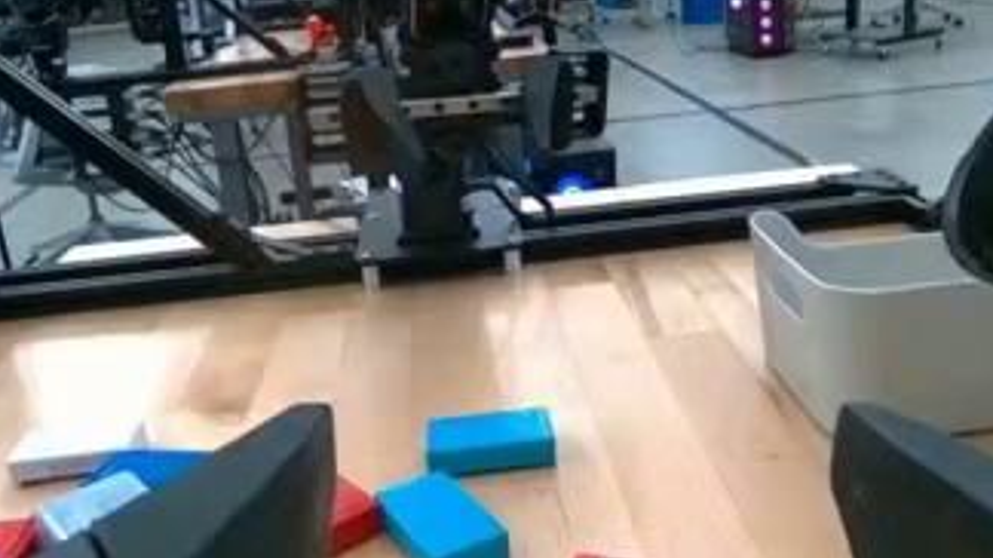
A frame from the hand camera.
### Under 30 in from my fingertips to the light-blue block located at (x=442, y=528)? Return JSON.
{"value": true}

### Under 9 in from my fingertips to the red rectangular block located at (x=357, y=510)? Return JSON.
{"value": false}

